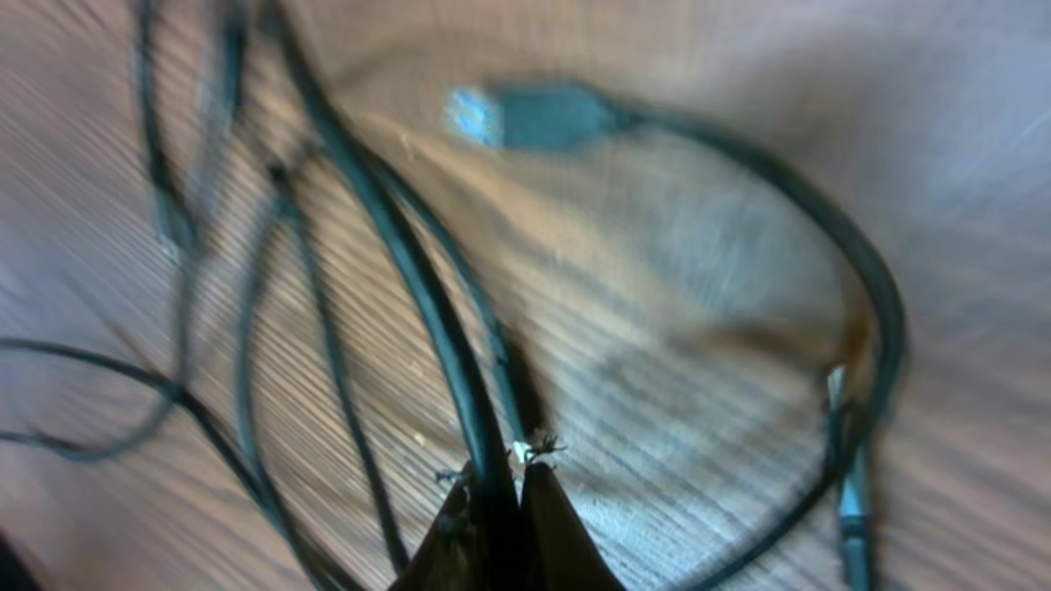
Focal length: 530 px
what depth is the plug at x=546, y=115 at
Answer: 130 millimetres
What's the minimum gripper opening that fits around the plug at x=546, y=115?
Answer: 17 millimetres
